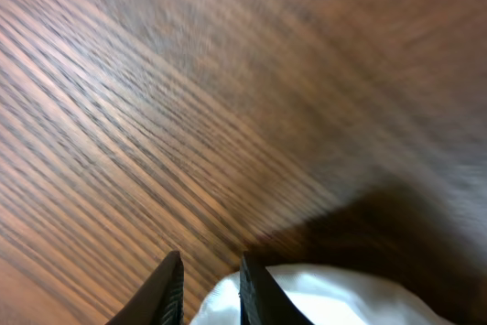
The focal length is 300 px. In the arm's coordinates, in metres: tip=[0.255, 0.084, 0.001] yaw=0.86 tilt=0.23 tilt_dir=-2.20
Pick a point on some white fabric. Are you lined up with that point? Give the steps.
White fabric: pixel (340, 297)
Where the gripper would land: (218, 241)
Gap right in the image ≈ 0.041 m
Gap up in the image ≈ -0.005 m
Image right, in the arm's axes = (cos(yaw), sin(yaw)) = (cos(0.86), sin(0.86)) = (0.652, 0.758)
Image up, in the arm's axes = (-sin(yaw), cos(yaw)) = (-0.758, 0.652)
Move = gap right · image right + gap up · image up = 0.041 · (0.652, 0.758) + (-0.005) · (-0.758, 0.652) = (0.031, 0.028) m
Goal = tip + move = (0.255, 0.084) + (0.031, 0.028) = (0.286, 0.112) m
Length of the move = √(0.031² + 0.028²) = 0.042 m
Lined up (within 0.02 m)? 0.042 ≥ 0.02, so no
